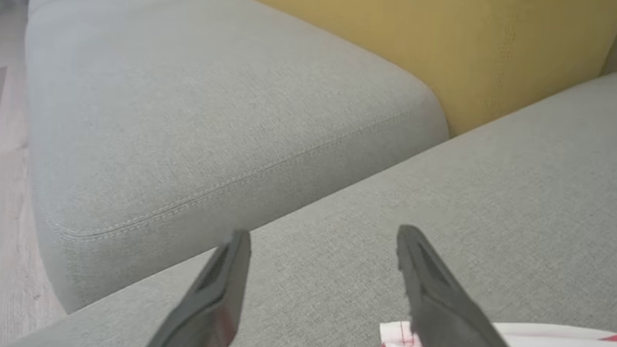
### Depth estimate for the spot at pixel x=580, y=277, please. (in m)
Roughly 0.230 m from the viewpoint.

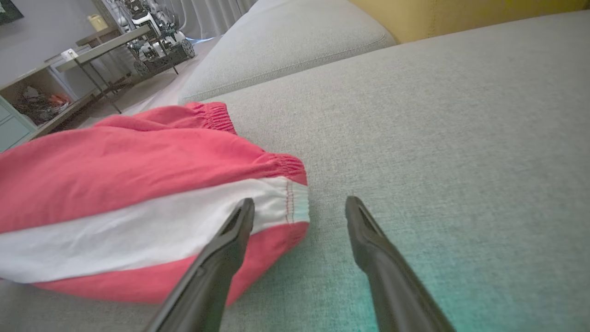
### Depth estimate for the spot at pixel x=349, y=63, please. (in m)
Roughly 0.291 m from the viewpoint.

